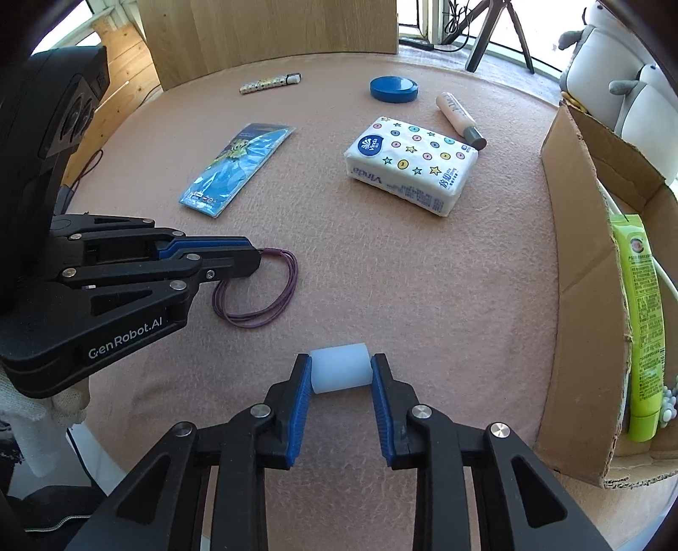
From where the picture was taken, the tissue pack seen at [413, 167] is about 13.6 cm away.
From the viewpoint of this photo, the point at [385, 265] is 14.7 cm away.
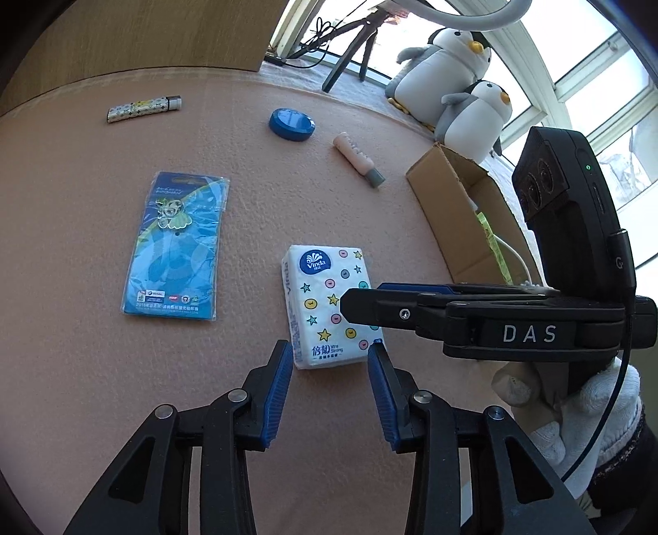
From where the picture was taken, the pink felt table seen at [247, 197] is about 18.1 cm away.
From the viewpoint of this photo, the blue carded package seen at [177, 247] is 13.7 cm away.
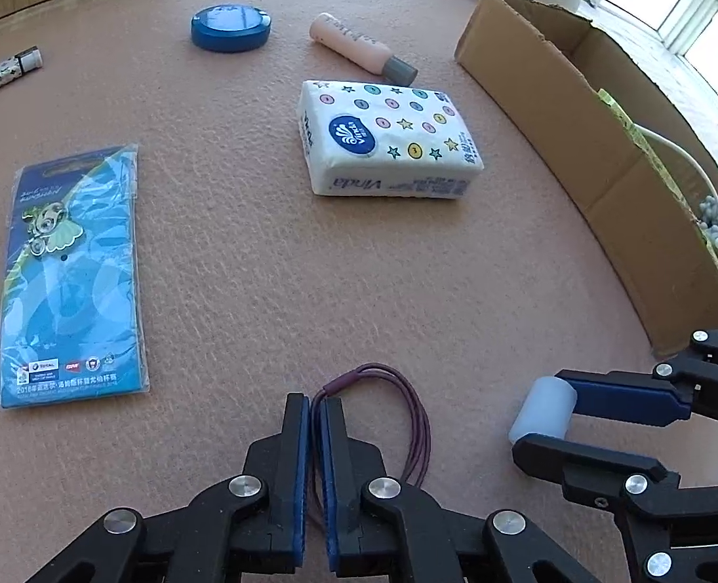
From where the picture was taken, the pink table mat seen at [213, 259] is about 14.3 cm away.
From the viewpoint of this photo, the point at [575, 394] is 13.8 cm away.
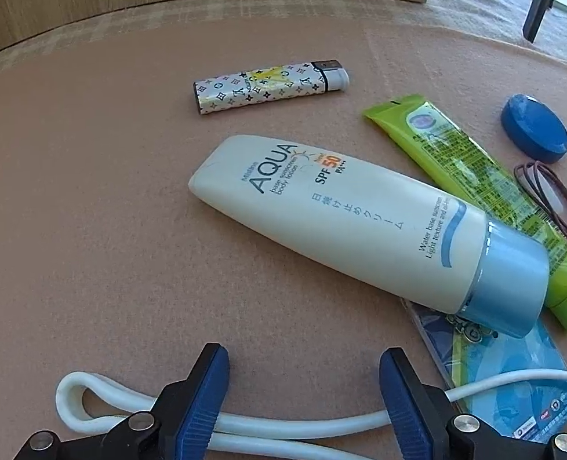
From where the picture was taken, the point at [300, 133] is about 17.3 cm away.
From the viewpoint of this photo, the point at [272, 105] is 18.2 cm away.
